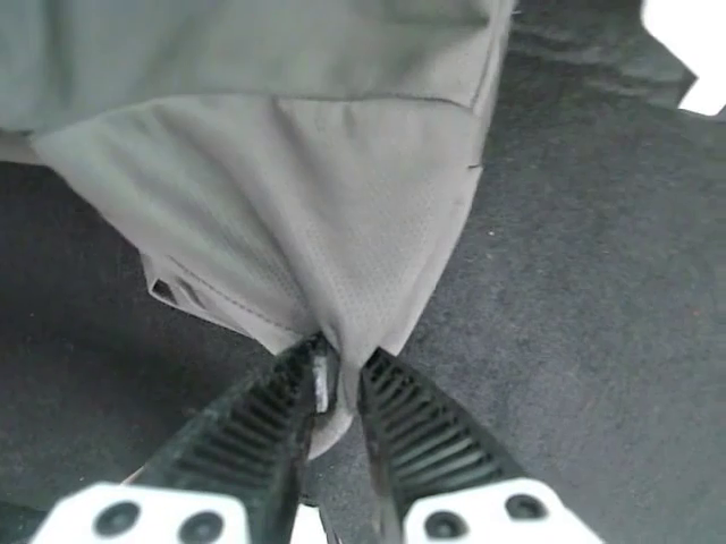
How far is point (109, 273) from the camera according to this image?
213mm

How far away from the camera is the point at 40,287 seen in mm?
214

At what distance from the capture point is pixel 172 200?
0.513 ft

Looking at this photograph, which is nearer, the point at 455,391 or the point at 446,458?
the point at 446,458

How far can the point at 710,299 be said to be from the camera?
0.721 ft

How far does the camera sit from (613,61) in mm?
189

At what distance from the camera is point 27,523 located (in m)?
0.24

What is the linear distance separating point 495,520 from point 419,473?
1.6 centimetres

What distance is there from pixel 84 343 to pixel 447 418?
0.600ft

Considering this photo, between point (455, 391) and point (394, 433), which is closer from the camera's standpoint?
point (394, 433)

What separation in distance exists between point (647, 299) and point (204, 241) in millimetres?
181

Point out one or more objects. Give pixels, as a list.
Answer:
- shirt (296, 215)

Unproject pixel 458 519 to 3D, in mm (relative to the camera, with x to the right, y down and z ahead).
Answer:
(15, 37, 75)

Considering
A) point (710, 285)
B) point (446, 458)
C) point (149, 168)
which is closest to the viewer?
point (446, 458)

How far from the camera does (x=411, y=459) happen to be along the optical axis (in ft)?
0.30

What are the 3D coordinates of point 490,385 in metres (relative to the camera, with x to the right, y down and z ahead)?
(0.060, 0.054, 0.230)

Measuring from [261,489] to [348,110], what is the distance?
111 millimetres

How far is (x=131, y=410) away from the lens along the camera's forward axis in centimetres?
23.4
